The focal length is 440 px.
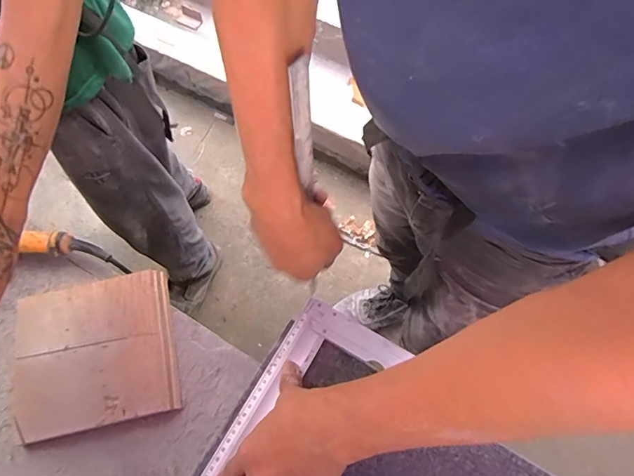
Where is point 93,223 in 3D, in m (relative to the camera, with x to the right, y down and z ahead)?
(-0.755, -0.048, 1.451)

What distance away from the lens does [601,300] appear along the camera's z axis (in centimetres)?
22.2

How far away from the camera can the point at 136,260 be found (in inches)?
55.37

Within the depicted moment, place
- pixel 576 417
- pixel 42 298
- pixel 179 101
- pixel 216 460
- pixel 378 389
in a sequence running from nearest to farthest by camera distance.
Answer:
pixel 576 417, pixel 378 389, pixel 216 460, pixel 42 298, pixel 179 101

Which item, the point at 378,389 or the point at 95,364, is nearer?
the point at 378,389

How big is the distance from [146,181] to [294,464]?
2.050ft

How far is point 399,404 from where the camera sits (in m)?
0.294

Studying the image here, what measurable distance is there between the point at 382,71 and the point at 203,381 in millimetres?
388

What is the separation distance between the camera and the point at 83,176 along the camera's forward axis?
736 mm

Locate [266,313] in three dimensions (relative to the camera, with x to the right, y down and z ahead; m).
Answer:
(-0.153, 0.228, 1.332)

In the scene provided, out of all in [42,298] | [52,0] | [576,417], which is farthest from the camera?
[42,298]

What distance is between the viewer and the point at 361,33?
288 millimetres

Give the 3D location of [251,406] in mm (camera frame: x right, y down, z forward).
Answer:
(-72, 183, 477)

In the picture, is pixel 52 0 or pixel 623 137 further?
pixel 52 0

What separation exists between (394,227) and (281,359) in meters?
0.359

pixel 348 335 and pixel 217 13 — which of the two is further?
pixel 348 335

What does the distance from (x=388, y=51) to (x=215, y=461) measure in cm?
41.9

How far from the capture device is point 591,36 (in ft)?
0.596

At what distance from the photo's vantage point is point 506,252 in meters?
0.495

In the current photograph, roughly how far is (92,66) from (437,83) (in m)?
0.531

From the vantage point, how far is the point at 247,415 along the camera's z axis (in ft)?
1.551

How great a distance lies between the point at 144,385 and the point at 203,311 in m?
0.860

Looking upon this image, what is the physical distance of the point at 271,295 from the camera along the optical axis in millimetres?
1354
